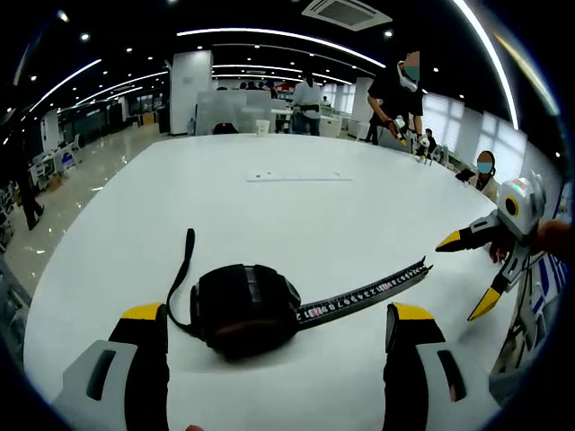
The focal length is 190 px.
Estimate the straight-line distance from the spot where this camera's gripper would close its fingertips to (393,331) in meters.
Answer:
0.069

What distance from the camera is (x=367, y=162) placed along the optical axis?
733 mm

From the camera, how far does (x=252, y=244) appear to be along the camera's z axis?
10.93 inches

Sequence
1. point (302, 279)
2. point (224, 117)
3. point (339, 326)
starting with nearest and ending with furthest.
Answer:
1. point (339, 326)
2. point (302, 279)
3. point (224, 117)

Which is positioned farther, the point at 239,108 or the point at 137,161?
the point at 239,108

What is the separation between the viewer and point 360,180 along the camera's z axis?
1.775 ft

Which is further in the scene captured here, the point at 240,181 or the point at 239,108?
the point at 239,108

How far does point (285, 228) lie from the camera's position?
0.317m

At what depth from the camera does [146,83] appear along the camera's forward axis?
133.78 inches

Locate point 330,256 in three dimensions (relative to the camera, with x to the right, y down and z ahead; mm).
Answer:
(69, 57, 271)

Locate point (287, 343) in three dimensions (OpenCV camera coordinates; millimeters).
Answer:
(5, 128, 163)

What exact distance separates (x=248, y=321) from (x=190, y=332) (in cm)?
10.6

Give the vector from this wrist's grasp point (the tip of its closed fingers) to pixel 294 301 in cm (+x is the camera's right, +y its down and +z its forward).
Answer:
(0.5, 0.3, 1.6)

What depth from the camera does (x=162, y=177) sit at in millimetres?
448

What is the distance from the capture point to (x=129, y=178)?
44.1cm

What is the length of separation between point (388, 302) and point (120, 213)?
520 millimetres

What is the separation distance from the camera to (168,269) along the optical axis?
0.219 metres

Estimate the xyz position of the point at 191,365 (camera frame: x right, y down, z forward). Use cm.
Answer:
(-9.0, 14.5, 12.8)

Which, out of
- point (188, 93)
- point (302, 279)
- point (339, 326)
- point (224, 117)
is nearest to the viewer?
point (339, 326)

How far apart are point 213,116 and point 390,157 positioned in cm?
106.1

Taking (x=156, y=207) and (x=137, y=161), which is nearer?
(x=156, y=207)

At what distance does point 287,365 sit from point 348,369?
0.206 feet

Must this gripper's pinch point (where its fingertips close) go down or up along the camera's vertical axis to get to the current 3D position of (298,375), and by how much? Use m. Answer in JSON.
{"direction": "down", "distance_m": 0.092}

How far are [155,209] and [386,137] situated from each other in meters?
1.507

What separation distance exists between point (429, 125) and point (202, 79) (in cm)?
645.9

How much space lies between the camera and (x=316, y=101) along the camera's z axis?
238.1 cm

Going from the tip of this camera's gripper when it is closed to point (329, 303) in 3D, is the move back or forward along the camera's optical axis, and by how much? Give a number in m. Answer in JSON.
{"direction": "forward", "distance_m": 0.076}
